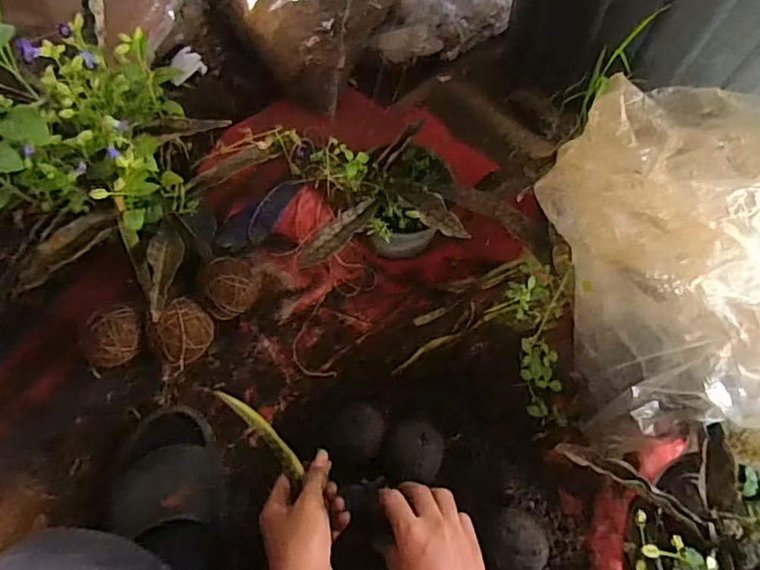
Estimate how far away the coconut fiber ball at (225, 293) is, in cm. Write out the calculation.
Edge pixels: (197, 286), (261, 286)
Actual span ~ 7.6 cm
Span in pixels = 261 - 197 = 64 px
Focal length ~ 570 px
Depth = focal length * actual span / span in pixels = 570 * 7.6 / 64 = 67.7 cm
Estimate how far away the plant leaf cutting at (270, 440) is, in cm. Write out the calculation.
Edge pixels: (218, 389), (300, 488)
Actual span ~ 11.6 cm
Span in pixels = sqrt((300 - 218)**2 + (488 - 389)**2) = 129 px
Depth = focal length * actual span / span in pixels = 570 * 11.6 / 129 = 51.3 cm
